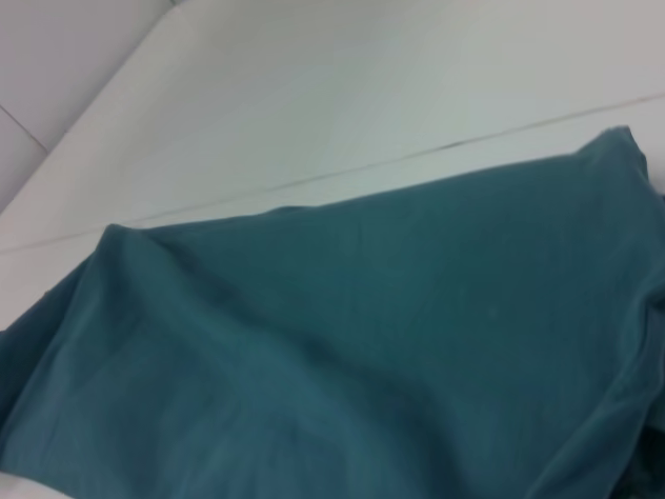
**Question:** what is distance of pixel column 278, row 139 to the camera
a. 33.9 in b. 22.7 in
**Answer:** b.

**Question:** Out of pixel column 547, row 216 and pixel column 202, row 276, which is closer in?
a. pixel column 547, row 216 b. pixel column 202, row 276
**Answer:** a.

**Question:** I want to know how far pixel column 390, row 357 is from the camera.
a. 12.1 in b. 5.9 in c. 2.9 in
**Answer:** a.

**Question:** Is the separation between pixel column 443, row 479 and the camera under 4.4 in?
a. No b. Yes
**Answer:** a.

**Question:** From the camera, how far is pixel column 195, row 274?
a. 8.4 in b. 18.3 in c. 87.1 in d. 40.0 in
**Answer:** b.

